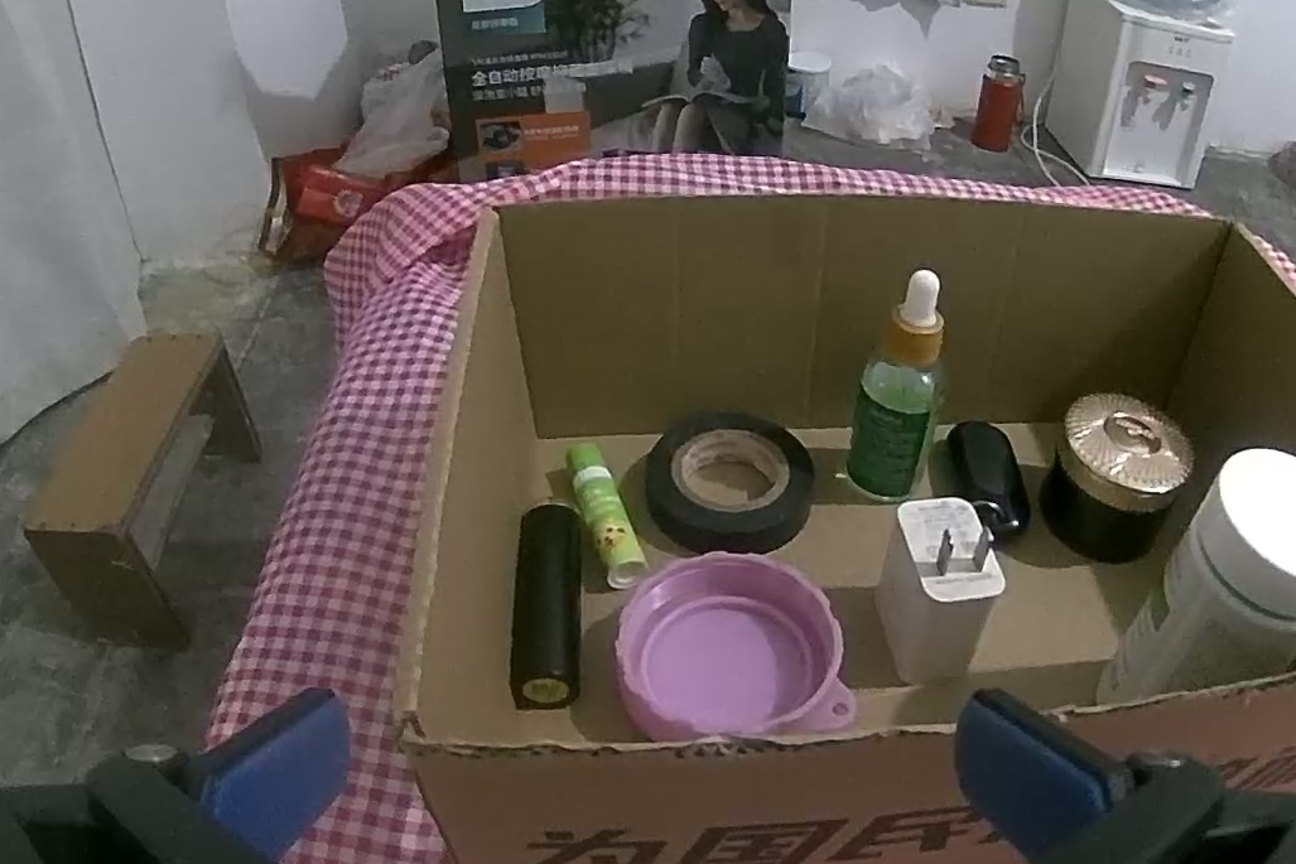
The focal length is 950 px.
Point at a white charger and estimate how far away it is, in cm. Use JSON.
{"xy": [939, 597], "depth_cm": 28.2}
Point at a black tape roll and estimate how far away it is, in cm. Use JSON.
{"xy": [728, 483], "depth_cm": 37.6}
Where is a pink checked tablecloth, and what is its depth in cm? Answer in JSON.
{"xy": [343, 426], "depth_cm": 40.4}
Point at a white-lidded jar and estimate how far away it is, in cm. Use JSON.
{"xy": [1265, 565], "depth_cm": 21.0}
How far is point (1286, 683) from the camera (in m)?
0.180
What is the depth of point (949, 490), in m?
0.378
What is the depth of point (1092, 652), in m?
0.318
